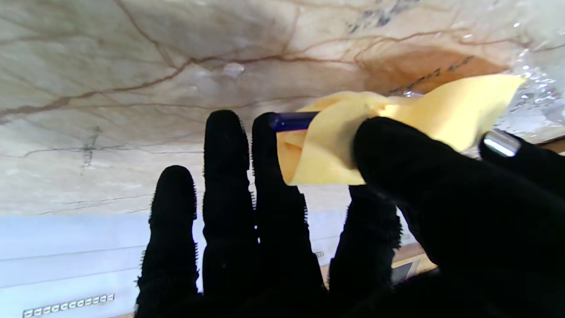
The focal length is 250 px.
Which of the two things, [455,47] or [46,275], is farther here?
[46,275]

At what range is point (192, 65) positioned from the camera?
9.5 centimetres

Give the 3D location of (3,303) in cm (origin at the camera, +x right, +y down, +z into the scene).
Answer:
(-27.1, 14.0, 23.1)

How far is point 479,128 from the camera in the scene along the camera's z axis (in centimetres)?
12.3

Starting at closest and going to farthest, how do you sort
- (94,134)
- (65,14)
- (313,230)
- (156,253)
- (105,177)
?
(65,14)
(156,253)
(94,134)
(105,177)
(313,230)

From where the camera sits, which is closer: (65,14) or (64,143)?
(65,14)

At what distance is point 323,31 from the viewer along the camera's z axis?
89 millimetres

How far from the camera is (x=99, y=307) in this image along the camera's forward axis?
0.904 feet

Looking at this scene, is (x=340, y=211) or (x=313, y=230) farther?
(x=340, y=211)

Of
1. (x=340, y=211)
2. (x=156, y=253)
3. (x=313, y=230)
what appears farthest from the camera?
(x=340, y=211)

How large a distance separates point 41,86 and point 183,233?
80 mm

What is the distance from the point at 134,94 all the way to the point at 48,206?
22.3 centimetres

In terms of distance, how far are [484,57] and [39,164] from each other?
0.840ft

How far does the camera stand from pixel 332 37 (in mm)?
92

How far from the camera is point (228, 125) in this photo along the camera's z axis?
9.9cm

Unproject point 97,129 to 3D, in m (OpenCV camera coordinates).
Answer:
(-0.096, -0.015, 0.127)

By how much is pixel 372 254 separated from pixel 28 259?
344 millimetres

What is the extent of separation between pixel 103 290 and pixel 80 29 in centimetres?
31.9

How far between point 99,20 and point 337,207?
1.714 ft

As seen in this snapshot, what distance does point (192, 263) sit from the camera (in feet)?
0.34

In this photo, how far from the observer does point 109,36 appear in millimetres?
78

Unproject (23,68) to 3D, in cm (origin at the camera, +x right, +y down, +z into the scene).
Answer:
(-9.0, -3.2, 8.4)

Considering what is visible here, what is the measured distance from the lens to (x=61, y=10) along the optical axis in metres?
0.07
